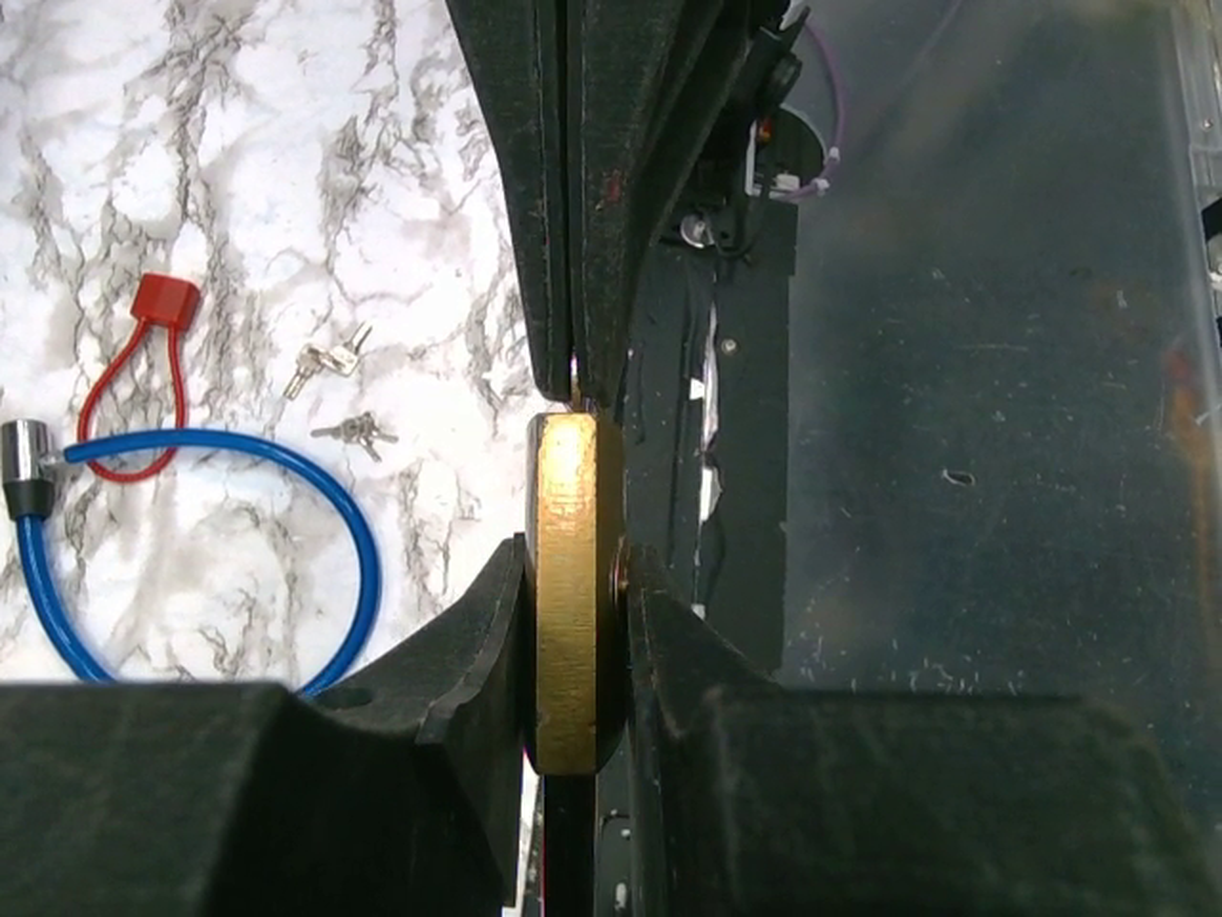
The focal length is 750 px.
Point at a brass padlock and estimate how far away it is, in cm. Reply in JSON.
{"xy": [568, 612], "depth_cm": 10.5}
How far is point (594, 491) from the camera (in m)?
0.11
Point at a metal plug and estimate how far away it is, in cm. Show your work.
Pixel: (20, 469)
Opposite edges: (28, 419), (28, 516)
Apparent span = 516 - 419 = 97 px
True span: about 6.0 cm
Distance = focal length * true span / apparent span = 750 * 6.0 / 97 = 46.4 cm
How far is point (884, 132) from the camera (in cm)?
64.4
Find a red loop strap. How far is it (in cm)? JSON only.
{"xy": [163, 302], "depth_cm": 49.1}
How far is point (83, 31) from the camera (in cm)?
55.6
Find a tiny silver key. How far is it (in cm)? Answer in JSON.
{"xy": [329, 358], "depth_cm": 51.5}
